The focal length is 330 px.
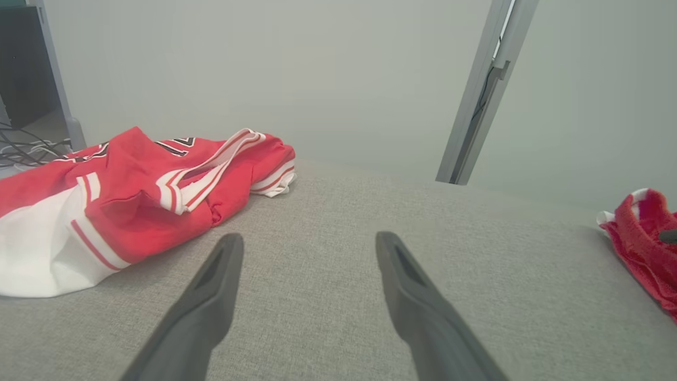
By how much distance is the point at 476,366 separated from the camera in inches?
2.43

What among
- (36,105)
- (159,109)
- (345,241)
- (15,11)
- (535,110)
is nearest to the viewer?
(345,241)

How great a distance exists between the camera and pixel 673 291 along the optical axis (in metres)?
0.274

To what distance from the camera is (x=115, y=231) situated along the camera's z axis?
0.670 feet

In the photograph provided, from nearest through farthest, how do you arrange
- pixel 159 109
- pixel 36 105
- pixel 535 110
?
pixel 535 110 → pixel 159 109 → pixel 36 105

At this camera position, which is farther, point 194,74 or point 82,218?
point 194,74

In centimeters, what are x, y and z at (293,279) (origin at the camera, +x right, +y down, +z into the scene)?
(-3.4, 6.8, 24.6)

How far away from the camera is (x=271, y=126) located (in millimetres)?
754

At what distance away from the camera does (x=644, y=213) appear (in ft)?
1.061

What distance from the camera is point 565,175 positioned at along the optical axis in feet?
2.332

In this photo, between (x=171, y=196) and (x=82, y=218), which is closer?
(x=82, y=218)

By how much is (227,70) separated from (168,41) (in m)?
0.141

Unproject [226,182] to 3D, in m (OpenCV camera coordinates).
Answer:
(-0.107, -0.008, 0.312)

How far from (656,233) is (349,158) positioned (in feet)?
1.757

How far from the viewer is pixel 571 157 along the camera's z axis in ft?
2.270

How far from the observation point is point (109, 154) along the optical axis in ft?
0.842

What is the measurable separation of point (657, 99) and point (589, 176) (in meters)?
0.170

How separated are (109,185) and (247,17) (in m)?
0.557

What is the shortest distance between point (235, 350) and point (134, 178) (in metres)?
0.152

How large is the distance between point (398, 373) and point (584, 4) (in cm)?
68.4

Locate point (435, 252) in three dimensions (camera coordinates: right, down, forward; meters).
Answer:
(0.086, 0.056, 0.299)

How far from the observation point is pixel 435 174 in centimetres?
74.9

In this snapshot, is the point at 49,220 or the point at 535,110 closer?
the point at 49,220
